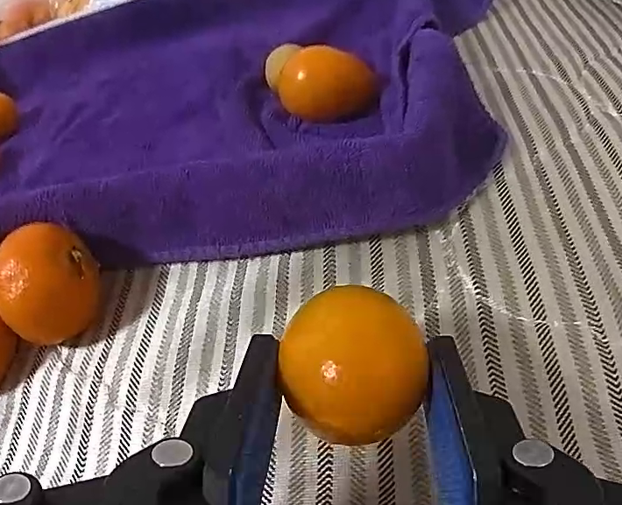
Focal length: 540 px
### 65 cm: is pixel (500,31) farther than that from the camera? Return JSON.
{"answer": false}

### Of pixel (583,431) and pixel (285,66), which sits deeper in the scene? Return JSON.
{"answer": "pixel (285,66)"}

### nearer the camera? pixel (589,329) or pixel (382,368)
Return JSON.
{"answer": "pixel (382,368)"}

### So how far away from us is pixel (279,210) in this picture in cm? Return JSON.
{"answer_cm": 17.5}

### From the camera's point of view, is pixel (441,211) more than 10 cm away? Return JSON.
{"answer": true}

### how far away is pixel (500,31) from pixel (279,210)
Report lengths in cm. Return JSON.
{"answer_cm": 17.6}

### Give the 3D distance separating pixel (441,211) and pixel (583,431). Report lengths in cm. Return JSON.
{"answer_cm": 8.5}

